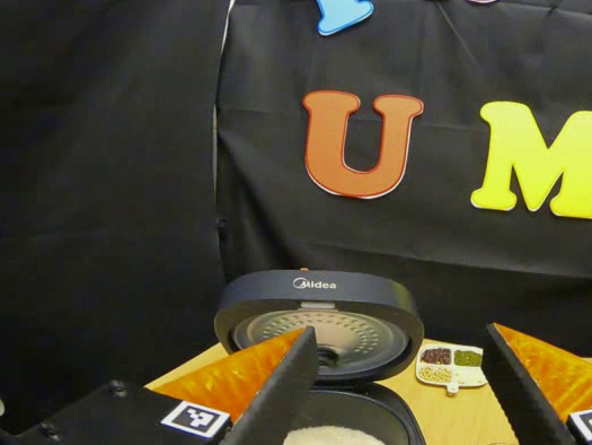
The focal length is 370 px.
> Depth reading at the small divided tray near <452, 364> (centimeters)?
Its depth is about 61.3 centimeters.
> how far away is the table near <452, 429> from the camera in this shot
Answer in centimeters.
45.3 centimeters or so.
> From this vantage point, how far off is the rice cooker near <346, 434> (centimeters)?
It's roughly 45.3 centimeters from the lens.
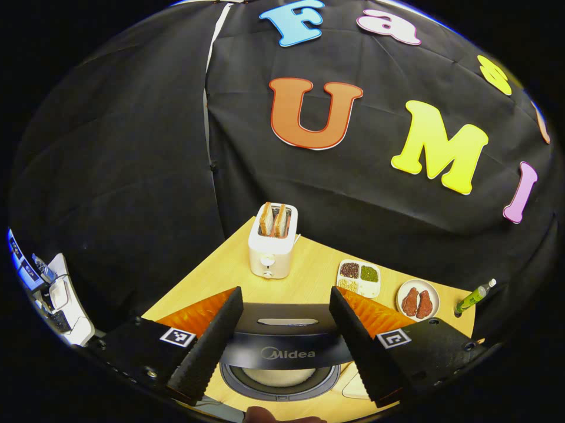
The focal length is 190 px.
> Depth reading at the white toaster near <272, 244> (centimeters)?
Its depth is about 42.8 centimeters.
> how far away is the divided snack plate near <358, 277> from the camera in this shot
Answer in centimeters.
50.5 centimeters or so.
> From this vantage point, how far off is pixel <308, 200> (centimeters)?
It's roughly 68.5 centimeters from the lens.
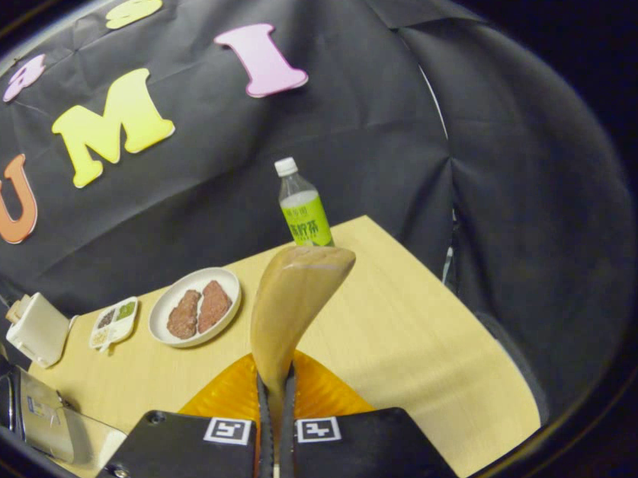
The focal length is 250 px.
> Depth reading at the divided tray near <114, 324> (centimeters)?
Its depth is about 36.5 centimeters.
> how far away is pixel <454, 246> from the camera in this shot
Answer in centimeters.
85.3 centimeters or so.
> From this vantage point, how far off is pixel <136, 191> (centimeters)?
It's roughly 48.3 centimeters from the lens.
